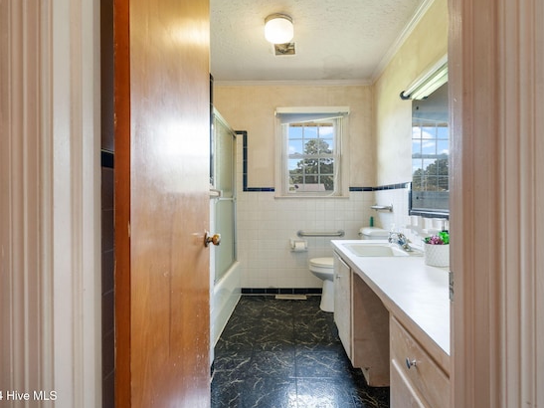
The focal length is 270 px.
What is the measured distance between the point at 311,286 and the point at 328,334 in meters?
0.90

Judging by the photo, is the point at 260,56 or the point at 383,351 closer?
the point at 383,351

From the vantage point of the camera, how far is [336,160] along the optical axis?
121 inches

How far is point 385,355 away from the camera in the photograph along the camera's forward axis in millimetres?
1512

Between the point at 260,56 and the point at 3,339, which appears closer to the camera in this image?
the point at 3,339

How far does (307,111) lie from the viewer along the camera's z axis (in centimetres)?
297

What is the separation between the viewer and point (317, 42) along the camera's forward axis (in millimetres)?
2301

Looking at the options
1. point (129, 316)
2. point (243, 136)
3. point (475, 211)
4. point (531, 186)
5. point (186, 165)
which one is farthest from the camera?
point (243, 136)

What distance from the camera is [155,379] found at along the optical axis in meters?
0.75

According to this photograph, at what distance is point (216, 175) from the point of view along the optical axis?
2339 mm

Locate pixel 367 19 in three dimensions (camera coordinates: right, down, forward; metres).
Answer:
(0.73, -1.39, 1.98)

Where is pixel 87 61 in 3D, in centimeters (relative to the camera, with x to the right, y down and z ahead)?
(-37, -29, 56)

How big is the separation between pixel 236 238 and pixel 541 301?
2898 mm

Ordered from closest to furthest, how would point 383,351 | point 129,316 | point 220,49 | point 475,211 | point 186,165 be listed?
point 475,211 → point 129,316 → point 186,165 → point 383,351 → point 220,49

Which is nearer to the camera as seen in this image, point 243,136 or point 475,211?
point 475,211

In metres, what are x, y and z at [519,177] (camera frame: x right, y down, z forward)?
(0.33, -0.04, 0.34)

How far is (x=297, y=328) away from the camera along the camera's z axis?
7.45 feet

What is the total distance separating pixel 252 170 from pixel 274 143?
40 cm

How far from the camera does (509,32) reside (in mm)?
349

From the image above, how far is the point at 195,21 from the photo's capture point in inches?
41.8

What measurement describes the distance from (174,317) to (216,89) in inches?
110

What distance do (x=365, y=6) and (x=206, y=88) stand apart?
1459mm

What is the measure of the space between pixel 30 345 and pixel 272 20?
2.26 meters
